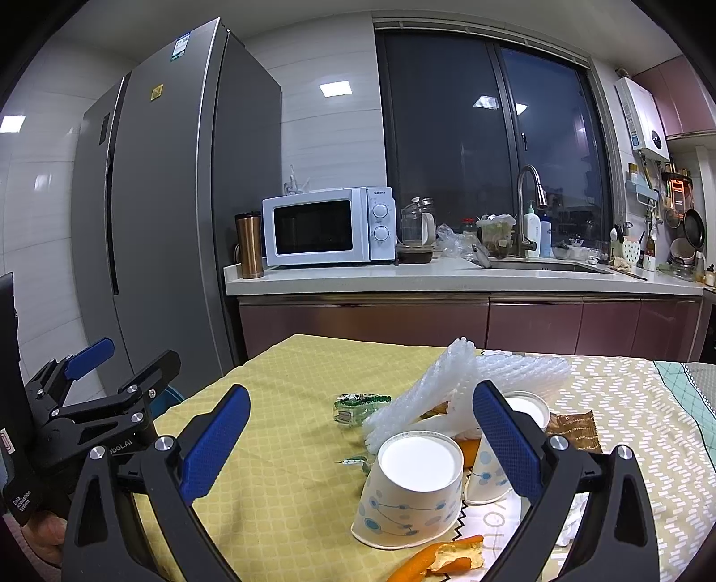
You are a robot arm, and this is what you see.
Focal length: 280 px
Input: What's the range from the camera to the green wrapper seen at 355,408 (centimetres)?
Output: Around 23.9 centimetres
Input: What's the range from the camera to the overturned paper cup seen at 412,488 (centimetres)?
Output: Around 12.3 centimetres
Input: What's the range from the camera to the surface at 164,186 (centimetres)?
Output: Around 60.3 centimetres
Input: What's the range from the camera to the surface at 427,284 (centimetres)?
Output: Around 69.6 centimetres
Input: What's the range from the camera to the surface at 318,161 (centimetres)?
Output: Around 115.0 centimetres
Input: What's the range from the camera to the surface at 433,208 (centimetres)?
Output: Around 108.7 centimetres
